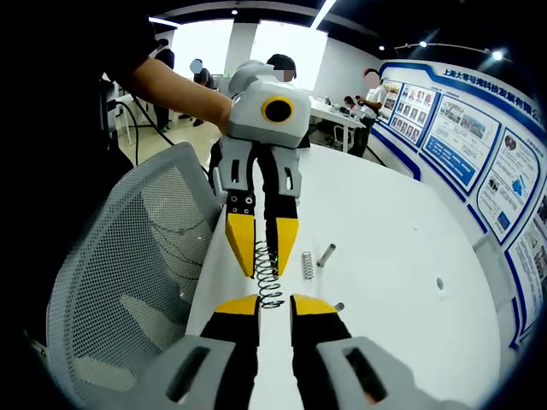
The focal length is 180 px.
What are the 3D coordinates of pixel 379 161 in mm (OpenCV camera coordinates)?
(2170, -1057, 3237)

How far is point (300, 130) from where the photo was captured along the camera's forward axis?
0.16m

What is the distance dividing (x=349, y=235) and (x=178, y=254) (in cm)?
36.2

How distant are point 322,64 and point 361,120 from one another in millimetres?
2556

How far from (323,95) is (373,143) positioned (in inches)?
68.19

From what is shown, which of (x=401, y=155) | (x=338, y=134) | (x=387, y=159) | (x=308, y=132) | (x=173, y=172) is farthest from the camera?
(x=387, y=159)

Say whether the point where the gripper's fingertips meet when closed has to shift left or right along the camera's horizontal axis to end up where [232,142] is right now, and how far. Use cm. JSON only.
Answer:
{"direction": "left", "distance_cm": 4.7}

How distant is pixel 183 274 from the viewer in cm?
28.2

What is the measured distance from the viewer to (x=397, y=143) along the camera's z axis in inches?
104.45

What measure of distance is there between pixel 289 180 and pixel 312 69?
4.69m

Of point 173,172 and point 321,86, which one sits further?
point 321,86

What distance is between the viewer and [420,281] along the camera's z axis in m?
0.32

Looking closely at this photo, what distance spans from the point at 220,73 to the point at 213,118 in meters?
4.80

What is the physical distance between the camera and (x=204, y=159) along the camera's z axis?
1996 millimetres

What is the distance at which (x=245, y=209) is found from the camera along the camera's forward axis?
5.47 inches

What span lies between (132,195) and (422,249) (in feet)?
2.29

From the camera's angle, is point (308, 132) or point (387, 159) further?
point (387, 159)

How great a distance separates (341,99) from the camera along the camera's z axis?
3710mm

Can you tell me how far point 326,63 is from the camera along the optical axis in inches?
123.88

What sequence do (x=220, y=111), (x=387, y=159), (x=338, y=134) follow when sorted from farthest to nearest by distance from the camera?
1. (x=387, y=159)
2. (x=338, y=134)
3. (x=220, y=111)

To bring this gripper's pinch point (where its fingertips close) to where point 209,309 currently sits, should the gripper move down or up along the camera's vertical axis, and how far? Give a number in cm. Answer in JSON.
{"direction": "down", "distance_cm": 8.2}

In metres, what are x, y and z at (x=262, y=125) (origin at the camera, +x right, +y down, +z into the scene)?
(-0.013, -0.079, 0.151)

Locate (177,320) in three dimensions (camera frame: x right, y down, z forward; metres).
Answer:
(-0.170, 0.188, 0.233)

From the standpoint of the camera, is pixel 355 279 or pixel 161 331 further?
pixel 355 279

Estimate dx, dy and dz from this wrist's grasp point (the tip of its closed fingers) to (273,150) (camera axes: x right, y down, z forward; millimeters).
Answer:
(-7, -123, 50)

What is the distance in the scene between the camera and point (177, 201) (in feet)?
0.93

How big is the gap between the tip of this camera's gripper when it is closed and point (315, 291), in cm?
18.0
